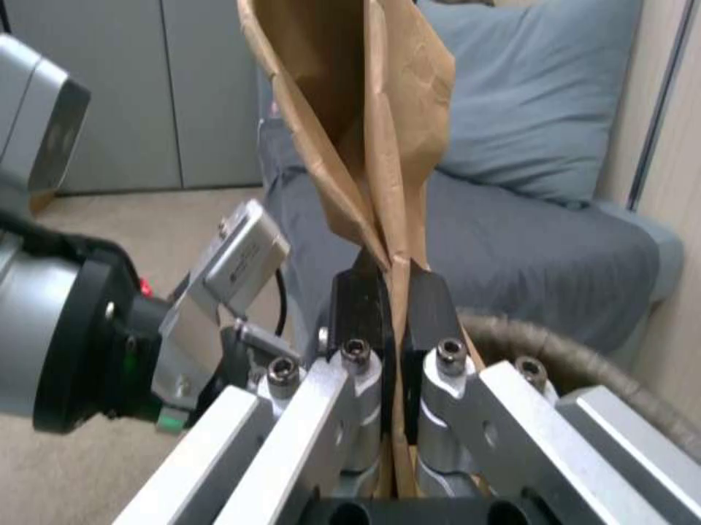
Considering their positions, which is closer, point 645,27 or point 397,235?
point 397,235

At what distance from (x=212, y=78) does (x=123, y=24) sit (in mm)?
361

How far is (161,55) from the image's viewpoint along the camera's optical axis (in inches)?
60.07

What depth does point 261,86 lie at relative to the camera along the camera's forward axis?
1.563 meters

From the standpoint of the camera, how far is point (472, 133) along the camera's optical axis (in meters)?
0.888

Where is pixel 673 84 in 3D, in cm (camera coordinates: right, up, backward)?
(65.6, 26.9, -71.5)

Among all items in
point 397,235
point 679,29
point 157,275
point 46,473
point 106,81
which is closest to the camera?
point 397,235

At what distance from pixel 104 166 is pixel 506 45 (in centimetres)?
166.3

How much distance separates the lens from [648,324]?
2.612 ft

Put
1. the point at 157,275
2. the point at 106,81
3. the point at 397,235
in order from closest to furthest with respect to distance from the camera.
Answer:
the point at 397,235, the point at 157,275, the point at 106,81

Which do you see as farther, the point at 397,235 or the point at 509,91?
the point at 509,91

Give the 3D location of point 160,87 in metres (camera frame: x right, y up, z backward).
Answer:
(-0.838, 0.575, -1.559)

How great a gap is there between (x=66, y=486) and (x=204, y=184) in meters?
1.316

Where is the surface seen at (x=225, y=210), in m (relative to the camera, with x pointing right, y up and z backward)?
(-0.544, 0.168, -1.554)

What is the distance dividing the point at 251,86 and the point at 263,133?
1.768 ft

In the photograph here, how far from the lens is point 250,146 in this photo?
172.5 centimetres

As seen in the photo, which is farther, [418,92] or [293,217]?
[293,217]

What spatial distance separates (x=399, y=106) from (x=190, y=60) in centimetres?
172.0

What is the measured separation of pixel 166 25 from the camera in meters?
1.498

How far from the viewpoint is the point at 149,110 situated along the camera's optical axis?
157.5cm

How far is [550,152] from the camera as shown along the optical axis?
2.594ft

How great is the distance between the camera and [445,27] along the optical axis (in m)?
1.030

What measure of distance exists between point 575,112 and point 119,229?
1.500 meters
